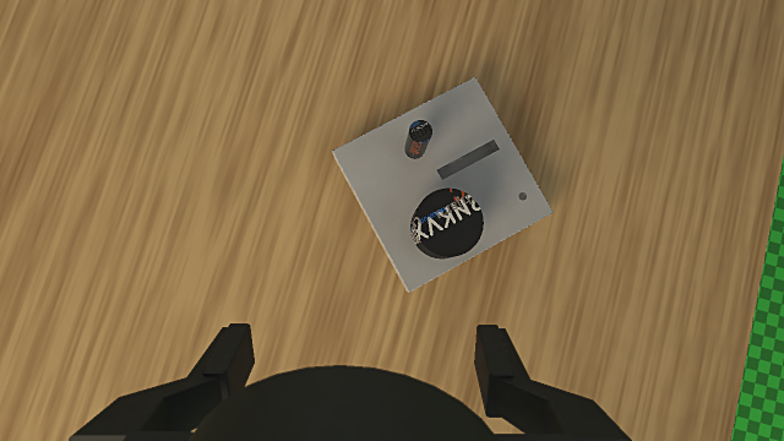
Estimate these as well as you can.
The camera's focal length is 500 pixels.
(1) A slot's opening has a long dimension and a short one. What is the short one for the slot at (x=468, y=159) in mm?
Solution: 7 mm.
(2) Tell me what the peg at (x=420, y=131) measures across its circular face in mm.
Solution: 12 mm.
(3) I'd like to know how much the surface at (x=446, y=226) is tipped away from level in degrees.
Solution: 0 deg.
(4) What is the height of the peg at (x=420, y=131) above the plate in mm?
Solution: 35 mm.
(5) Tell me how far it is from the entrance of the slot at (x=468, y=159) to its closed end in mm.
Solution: 10 mm.
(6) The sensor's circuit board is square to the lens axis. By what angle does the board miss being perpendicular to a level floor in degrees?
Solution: 83 deg.
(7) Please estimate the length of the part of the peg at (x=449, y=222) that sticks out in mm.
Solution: 29 mm.
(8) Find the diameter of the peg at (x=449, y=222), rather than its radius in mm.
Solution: 36 mm.
